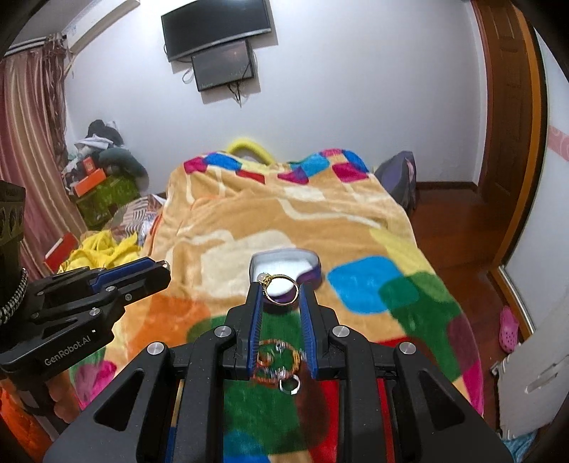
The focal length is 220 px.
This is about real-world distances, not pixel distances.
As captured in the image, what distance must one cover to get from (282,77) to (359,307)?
1.426m

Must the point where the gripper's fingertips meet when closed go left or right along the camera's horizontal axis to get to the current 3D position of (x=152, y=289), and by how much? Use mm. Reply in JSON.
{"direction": "left", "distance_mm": 88}

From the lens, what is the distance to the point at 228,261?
363 millimetres

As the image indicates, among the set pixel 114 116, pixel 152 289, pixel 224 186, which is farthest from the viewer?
pixel 114 116

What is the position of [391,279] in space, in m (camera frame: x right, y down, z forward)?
(0.155, 0.059, 0.266)

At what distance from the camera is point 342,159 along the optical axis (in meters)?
0.743

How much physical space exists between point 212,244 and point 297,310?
0.722 ft

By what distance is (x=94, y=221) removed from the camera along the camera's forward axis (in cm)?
133.7

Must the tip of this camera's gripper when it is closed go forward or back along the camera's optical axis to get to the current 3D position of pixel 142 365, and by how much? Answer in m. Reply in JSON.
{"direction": "back", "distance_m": 0.077}

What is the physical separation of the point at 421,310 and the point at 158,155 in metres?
1.869

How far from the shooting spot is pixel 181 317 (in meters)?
0.267

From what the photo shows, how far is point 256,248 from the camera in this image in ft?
1.249

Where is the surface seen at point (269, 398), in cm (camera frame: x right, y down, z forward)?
(-0.8, 15.6, 16.9)

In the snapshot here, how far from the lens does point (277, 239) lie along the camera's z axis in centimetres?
38.5

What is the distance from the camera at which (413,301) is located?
0.231 meters

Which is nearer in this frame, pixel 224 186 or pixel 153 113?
pixel 224 186

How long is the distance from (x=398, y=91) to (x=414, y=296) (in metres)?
1.518

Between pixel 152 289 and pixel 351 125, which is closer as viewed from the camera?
pixel 152 289

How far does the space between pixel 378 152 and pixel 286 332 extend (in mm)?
1546

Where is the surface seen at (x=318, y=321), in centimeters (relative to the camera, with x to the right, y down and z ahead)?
(1.7, 3.5, 8.4)

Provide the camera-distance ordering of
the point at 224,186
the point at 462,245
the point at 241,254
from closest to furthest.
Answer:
the point at 241,254 → the point at 224,186 → the point at 462,245

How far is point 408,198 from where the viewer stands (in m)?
1.254

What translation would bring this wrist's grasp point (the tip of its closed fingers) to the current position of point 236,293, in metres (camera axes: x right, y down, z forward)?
(-0.058, 0.044, 0.167)

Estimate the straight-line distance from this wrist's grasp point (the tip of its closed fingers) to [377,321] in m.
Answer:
0.152

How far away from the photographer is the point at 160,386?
0.163ft

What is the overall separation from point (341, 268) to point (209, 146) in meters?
1.475
